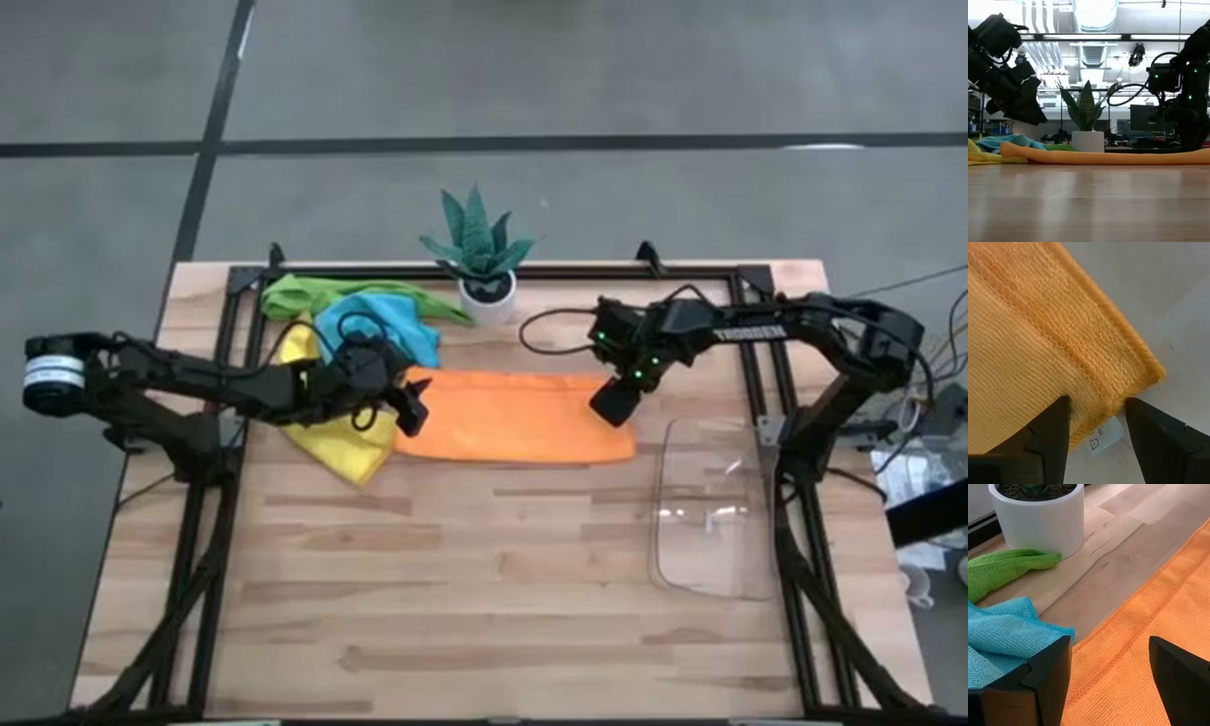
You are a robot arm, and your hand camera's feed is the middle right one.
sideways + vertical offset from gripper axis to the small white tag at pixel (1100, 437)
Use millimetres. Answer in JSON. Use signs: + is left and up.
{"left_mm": 1, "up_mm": -18}
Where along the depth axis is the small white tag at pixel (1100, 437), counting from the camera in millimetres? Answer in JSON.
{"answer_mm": 115}
